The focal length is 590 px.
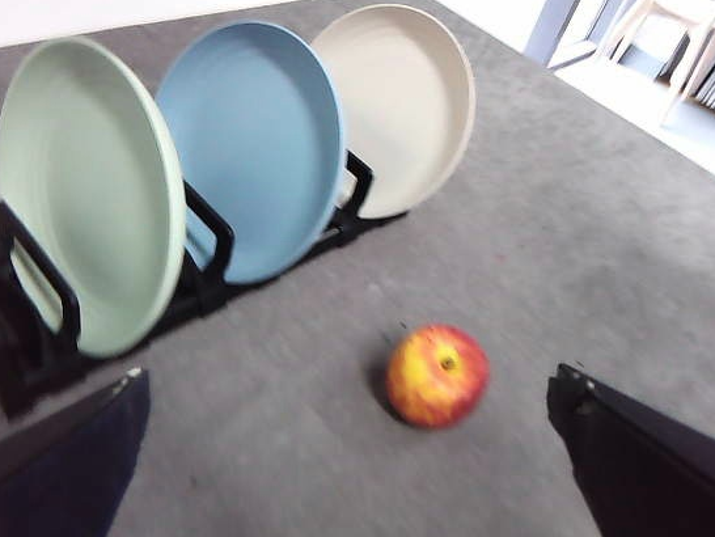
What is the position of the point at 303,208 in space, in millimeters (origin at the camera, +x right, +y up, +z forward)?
(-42, 46, 453)

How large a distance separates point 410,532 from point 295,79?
342 mm

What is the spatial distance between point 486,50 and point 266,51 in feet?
1.934

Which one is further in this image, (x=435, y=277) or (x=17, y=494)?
(x=435, y=277)

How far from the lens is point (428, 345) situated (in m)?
0.430

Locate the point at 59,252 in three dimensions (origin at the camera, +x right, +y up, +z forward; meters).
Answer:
(-0.220, 0.012, 0.439)

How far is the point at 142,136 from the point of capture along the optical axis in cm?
36.9

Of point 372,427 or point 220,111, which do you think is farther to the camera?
point 220,111

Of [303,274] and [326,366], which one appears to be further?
[303,274]

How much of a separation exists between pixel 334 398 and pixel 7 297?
24.6 cm

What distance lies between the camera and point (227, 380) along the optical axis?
44.4 centimetres

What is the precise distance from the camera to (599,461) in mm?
114

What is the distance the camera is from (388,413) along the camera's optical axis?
456mm

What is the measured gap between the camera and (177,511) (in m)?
0.370

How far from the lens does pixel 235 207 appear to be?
1.619 feet

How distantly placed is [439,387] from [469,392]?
2.3cm

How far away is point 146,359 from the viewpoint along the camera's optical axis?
44.5cm
